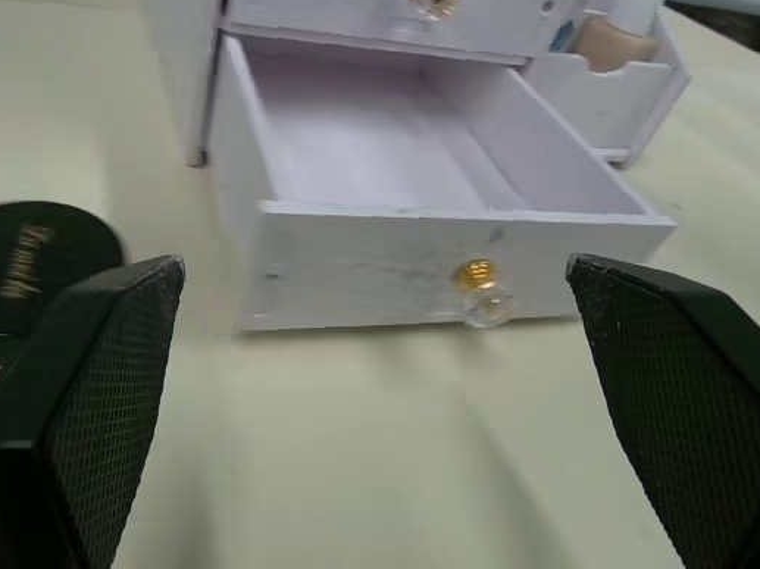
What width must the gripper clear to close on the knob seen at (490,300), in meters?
0.014 meters
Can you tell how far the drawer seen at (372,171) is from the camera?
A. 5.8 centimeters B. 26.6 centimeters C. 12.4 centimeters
B
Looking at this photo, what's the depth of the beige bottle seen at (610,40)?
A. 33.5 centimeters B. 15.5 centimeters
A
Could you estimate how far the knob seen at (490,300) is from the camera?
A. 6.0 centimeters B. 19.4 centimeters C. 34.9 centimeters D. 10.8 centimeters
B
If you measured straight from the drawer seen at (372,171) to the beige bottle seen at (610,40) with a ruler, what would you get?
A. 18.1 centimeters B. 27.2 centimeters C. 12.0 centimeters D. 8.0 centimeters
A
